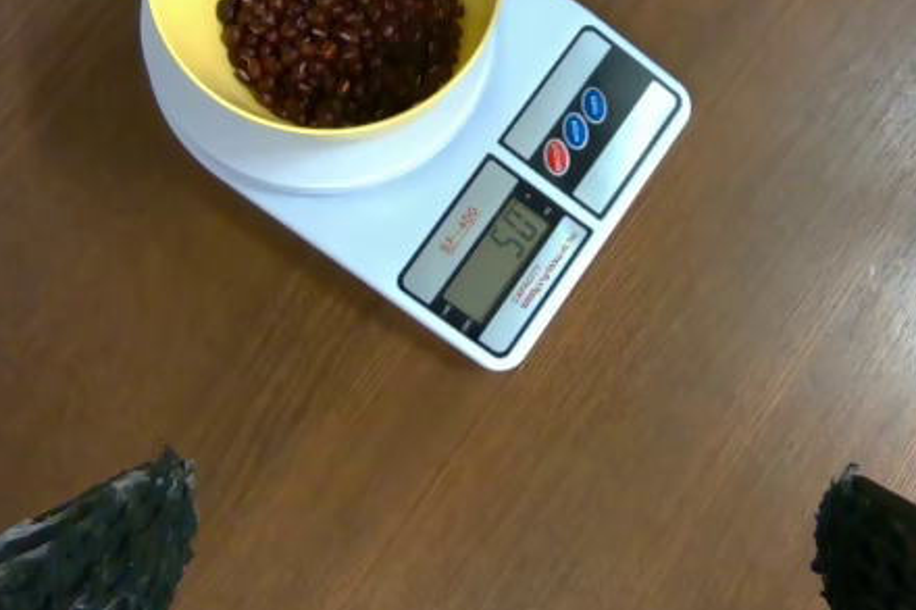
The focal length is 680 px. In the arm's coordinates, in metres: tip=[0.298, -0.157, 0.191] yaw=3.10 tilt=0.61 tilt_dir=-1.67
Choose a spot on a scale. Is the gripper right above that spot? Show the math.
Scale: at (463, 207)
Spot straight below the gripper: (496, 413)
Offset right in the picture ≈ -0.016 m
Offset up in the picture ≈ 0.085 m
Picture right, in the arm's axes = (cos(yaw), sin(yaw)) = (cos(3.10), sin(3.10)) = (-0.999, 0.042)
Picture up, in the arm's axes = (-sin(yaw), cos(yaw)) = (-0.042, -0.999)
Move = offset right × picture right + offset up × picture up = -0.016 × (-0.999, 0.042) + 0.085 × (-0.042, -0.999) = (0.012, -0.086) m
New position = tip + move = (0.298, -0.157) + (0.012, -0.086) = (0.310, -0.243) m
Distance to move = √(0.012² + (-0.086)²) = 0.087 m
Lined up (within 0.02 m)? 0.087 ≥ 0.02, so no
